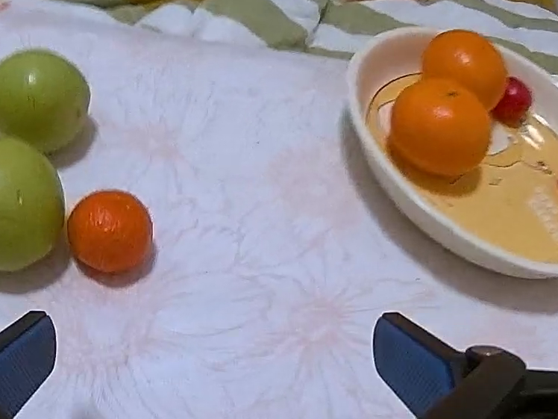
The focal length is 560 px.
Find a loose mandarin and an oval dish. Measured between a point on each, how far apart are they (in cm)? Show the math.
Loose mandarin: at (108, 231), depth ~ 22.7 cm
Oval dish: at (427, 221), depth ~ 25.1 cm
Difference across the image ~ 14.5 cm
Depth difference = 25.1 - 22.7 = 2.4 cm
Distance = sqrt(difference across the image**2 + depth difference**2) = sqrt(14.5**2 + 2.4**2) = 14.7 cm
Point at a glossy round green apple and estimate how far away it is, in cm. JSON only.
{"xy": [2, 202], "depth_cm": 20.9}
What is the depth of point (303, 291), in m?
0.25
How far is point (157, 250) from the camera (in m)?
0.26
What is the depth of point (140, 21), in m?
0.66
